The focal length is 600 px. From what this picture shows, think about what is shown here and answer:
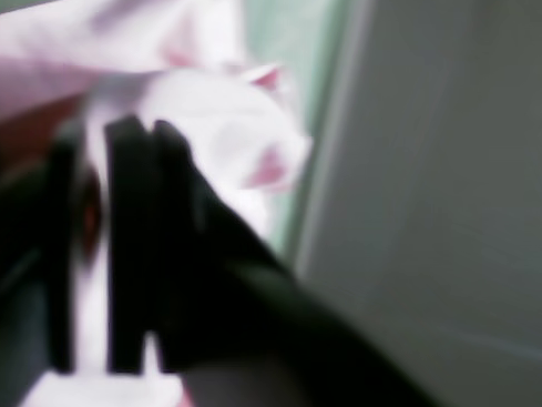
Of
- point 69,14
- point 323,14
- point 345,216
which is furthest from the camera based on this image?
point 345,216

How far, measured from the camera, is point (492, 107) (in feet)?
2.35

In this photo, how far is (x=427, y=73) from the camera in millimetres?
718

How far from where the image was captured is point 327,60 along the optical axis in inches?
23.91

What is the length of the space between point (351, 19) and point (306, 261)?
33.7cm

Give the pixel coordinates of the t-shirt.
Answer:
(164, 93)

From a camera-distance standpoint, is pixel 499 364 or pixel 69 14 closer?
pixel 69 14

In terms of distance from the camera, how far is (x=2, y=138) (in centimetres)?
21.9

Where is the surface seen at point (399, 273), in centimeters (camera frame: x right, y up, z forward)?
(15.9, -9.2, 87.0)

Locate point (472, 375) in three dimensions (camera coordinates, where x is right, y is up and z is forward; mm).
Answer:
(261, -234, 926)

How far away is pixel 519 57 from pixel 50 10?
1.840 ft

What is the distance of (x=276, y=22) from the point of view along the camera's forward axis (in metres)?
0.46

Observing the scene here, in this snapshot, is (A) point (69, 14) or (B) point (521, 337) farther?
(B) point (521, 337)

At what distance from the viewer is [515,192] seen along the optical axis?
2.505ft

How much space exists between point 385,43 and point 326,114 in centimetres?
10.6

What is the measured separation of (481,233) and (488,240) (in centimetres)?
1.1

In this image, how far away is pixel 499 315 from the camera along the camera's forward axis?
85.9 cm

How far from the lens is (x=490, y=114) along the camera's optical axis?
723 mm
